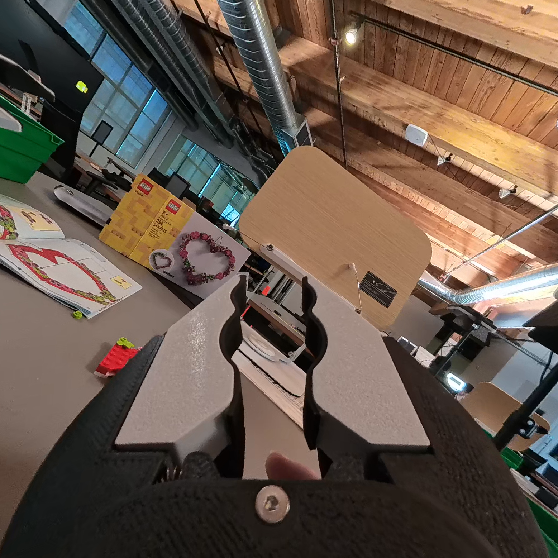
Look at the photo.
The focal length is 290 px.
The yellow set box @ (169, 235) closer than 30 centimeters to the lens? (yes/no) No
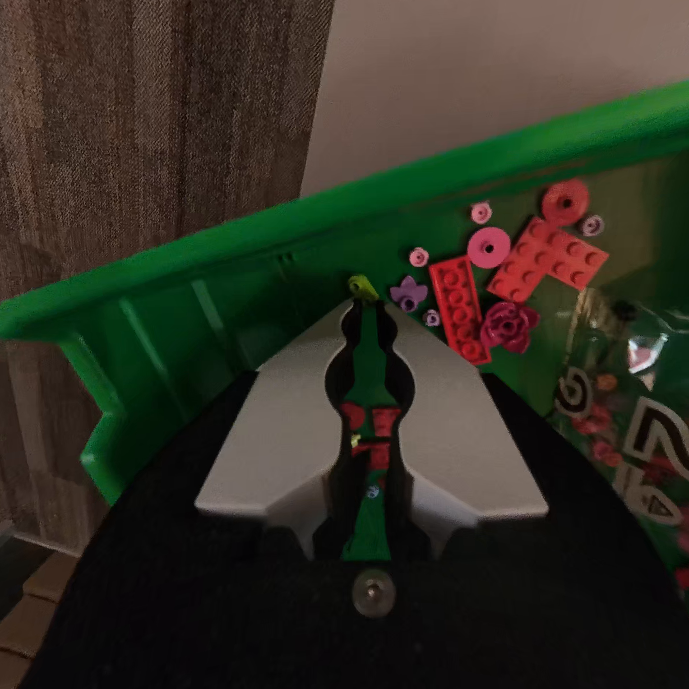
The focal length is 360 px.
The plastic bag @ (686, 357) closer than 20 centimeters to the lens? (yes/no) Yes
